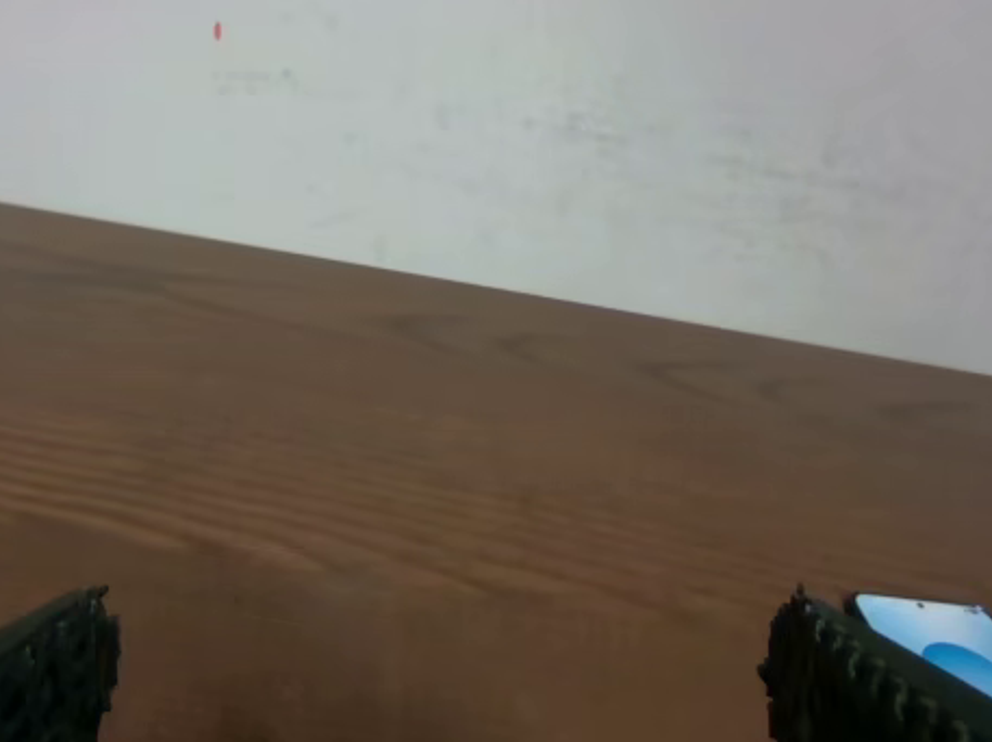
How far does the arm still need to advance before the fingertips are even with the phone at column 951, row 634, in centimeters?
18.1

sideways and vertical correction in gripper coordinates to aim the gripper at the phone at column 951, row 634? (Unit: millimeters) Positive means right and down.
245, 187

